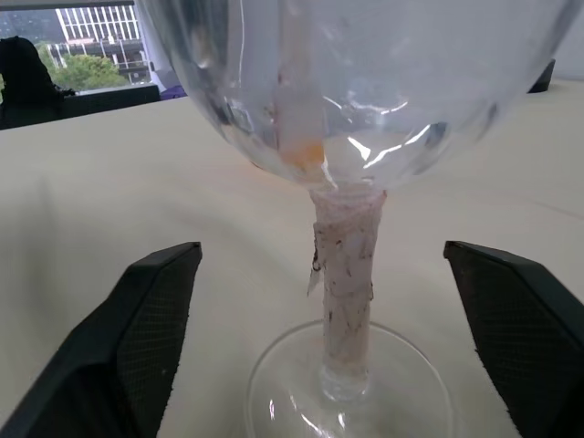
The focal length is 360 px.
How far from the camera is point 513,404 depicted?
0.071 meters

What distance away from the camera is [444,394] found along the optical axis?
4.74 inches

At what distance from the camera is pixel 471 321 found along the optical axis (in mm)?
88

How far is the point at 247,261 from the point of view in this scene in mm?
206

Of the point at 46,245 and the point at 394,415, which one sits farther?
the point at 46,245

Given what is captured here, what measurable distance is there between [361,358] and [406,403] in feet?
0.078

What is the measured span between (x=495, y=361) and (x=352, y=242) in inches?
1.60

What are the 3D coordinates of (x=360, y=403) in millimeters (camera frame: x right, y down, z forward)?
(26, 63, 124)

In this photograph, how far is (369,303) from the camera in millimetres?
104

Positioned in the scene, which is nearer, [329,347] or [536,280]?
[536,280]

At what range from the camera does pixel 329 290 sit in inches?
3.96

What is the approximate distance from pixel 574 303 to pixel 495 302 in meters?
0.014

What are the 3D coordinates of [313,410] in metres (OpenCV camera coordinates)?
(0.009, 0.066, 0.125)

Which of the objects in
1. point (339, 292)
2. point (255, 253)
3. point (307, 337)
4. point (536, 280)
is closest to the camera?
point (536, 280)

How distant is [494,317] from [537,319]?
0.043 feet

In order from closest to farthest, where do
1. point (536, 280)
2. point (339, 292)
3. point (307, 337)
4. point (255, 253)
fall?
point (536, 280) < point (339, 292) < point (307, 337) < point (255, 253)

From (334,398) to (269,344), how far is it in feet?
0.116

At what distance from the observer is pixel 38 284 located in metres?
0.205

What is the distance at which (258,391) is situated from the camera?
133 millimetres

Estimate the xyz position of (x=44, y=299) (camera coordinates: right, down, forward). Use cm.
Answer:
(-13.1, 4.3, 19.2)

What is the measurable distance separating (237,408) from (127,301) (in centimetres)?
8.1

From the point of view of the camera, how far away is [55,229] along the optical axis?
261mm

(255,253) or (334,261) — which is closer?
(334,261)
